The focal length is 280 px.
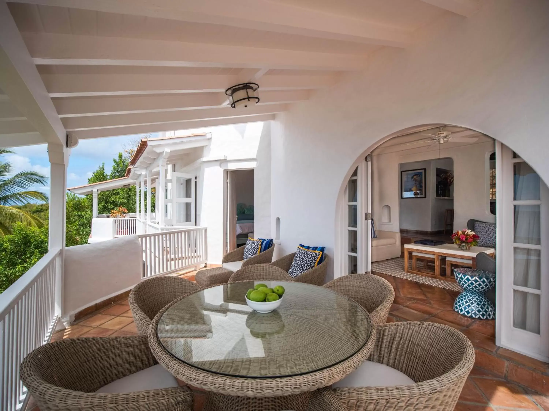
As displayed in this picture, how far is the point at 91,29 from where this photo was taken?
1822mm

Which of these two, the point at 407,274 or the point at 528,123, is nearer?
the point at 528,123

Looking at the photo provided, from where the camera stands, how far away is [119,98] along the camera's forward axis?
2920mm

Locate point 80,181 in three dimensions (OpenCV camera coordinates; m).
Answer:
(-49.78, -6.23, 72.12)

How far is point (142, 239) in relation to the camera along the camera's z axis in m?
4.61

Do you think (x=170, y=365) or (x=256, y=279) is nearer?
(x=170, y=365)

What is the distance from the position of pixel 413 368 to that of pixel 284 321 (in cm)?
74

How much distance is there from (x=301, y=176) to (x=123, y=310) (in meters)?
2.96

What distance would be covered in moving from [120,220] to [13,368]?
10872mm

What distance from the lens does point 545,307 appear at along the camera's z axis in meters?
2.07

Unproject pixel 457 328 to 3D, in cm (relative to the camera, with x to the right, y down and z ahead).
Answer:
(176, 119, 270)

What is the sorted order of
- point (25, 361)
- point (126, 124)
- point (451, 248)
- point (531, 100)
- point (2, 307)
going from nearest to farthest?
point (25, 361) < point (2, 307) < point (531, 100) < point (126, 124) < point (451, 248)

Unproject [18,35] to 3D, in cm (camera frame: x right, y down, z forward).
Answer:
(-132, -88, 145)

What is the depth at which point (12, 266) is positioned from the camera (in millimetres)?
7184

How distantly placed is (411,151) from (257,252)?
5.13 m

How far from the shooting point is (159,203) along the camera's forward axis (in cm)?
708

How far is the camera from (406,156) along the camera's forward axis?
7.50 meters

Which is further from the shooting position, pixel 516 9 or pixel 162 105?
pixel 162 105

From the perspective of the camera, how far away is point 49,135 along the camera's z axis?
260 centimetres

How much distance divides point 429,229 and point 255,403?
8.84m

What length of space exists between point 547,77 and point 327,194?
2226mm

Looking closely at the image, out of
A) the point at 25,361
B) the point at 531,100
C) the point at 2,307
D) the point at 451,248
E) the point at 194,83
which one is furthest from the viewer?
the point at 451,248

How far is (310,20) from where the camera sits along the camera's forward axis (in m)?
1.97
